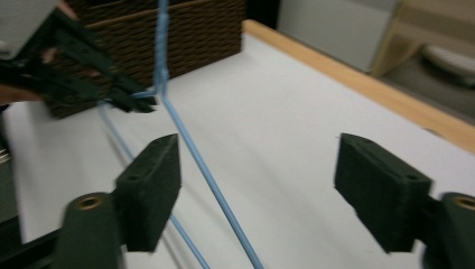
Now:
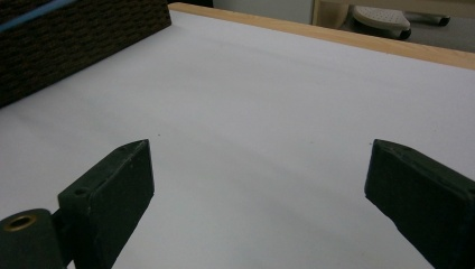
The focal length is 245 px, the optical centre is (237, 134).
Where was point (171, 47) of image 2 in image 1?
[239, 81]
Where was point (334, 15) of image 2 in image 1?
[402, 48]
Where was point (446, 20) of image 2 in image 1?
out of view
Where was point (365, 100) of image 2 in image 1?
hidden
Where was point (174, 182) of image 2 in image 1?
[223, 255]
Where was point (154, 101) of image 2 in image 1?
[214, 146]
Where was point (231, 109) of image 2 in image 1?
[289, 180]
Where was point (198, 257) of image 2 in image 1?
out of view
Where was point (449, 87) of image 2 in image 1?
out of view
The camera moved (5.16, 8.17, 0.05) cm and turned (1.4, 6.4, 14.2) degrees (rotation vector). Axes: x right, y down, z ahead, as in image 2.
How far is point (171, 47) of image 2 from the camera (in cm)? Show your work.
In image 1: (239, 81)
Lens distortion: small
Without the rotation = (239, 81) rotated by (-1.4, -6.4, -14.2) degrees = (199, 91)
Shift in y = 91 - 47 = 44 px
Pixels from centre = 91 - 134 = -43 px
Depth = (focal length * move down - pixels from centre * move ahead) / shift = (245 * 8.17 - (-43) * 0.05) / 44 = (2001.65 - (-2.15)) / 44 = 2003.8 / 44 = 45.5 cm
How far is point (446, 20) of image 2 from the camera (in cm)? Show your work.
In image 1: out of view, so can't triangulate
Depth ≈ 158.4 cm
